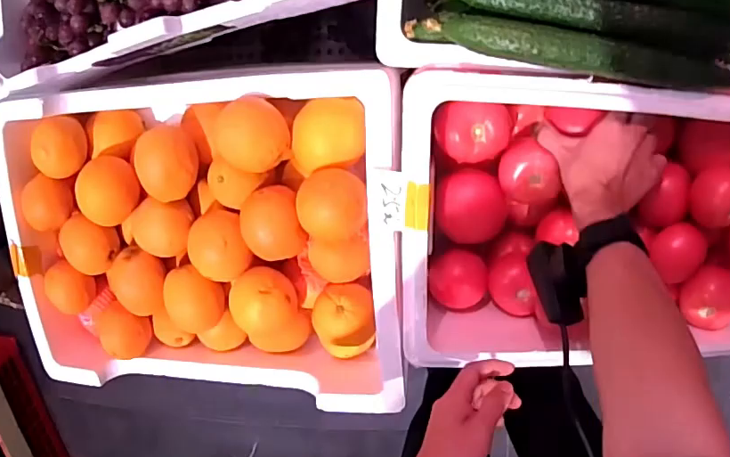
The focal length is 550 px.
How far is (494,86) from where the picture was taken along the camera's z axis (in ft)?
1.48

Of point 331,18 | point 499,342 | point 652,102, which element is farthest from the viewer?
point 331,18

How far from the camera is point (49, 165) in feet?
1.89

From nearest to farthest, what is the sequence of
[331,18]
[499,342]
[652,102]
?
[652,102]
[499,342]
[331,18]

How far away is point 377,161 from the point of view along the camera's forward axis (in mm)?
506

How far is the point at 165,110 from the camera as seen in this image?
0.67 m

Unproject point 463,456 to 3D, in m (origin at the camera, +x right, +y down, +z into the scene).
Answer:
(0.074, 0.187, 0.417)

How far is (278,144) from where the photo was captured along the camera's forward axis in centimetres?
53.7

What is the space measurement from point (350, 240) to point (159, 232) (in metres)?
0.23

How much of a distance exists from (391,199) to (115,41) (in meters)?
0.36

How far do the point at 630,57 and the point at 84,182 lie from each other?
1.938 feet

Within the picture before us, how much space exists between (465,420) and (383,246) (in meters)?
0.18

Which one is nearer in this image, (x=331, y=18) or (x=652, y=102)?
(x=652, y=102)

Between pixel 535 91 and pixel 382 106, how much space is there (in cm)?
13.9

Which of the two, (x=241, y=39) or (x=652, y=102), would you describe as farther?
(x=241, y=39)

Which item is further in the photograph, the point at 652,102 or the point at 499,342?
the point at 499,342

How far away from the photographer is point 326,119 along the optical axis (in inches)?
21.53

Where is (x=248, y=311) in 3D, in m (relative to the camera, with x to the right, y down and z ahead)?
(-0.127, 0.089, 0.580)

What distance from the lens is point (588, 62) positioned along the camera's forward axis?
16.47 inches

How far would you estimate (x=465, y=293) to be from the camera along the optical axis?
59.3 centimetres

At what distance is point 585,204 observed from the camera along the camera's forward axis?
42.6 cm

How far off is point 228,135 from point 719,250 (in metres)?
0.54

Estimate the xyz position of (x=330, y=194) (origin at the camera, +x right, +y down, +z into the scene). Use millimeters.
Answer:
(-33, -32, 523)
